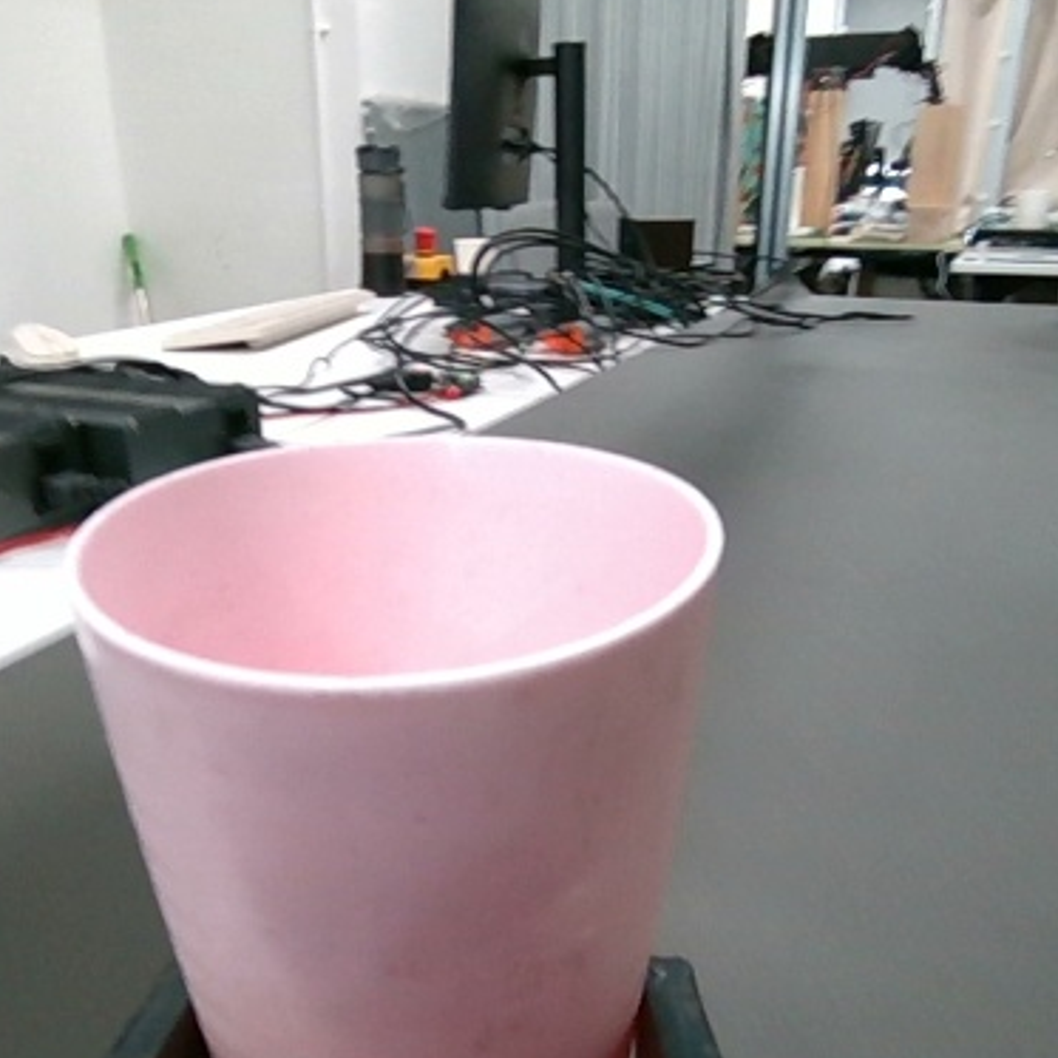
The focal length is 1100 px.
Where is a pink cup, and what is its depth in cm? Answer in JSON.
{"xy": [469, 821], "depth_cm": 9.8}
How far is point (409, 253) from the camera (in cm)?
181.6
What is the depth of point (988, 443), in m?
0.76
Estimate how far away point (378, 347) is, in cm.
124.0
